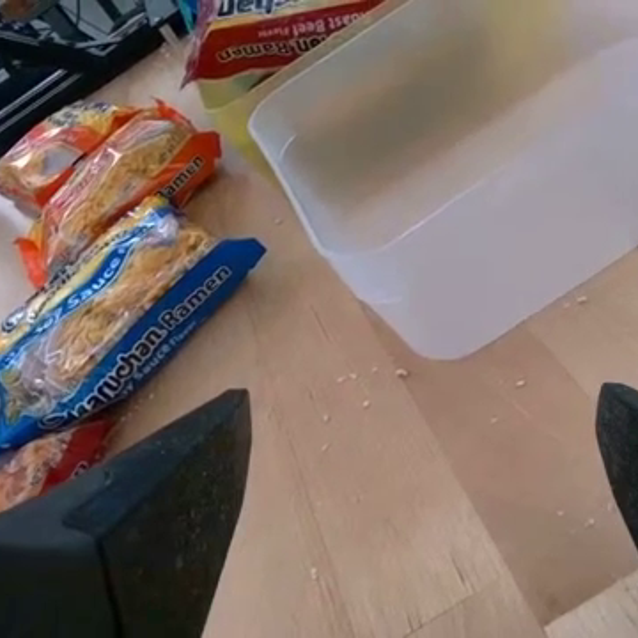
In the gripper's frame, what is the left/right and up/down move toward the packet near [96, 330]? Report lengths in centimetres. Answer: left 13.4, down 3.8
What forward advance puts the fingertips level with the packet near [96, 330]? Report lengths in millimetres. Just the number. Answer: 140
